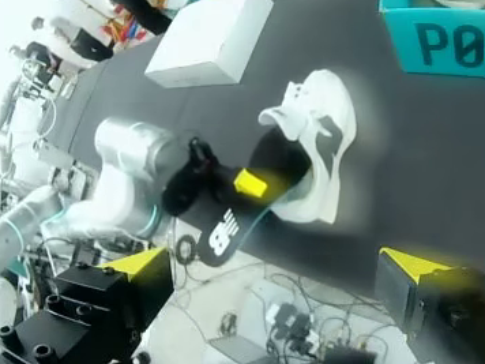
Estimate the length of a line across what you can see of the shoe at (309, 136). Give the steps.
Real size ~ 23.6 cm
Opposite edges: (302, 83), (321, 219)
Size in the image = sqrt((321 - 302)**2 + (219 - 83)**2) = 137 px
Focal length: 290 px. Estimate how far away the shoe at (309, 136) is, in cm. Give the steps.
Depth = focal length * real size / size in the image = 290 * 23.6 / 137 = 50.0 cm
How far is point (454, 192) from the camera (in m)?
0.374
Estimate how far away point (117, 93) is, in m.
1.244
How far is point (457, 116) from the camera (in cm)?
40.7
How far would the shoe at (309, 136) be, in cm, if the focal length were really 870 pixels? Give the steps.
Depth = focal length * real size / size in the image = 870 * 23.6 / 137 = 149.9 cm
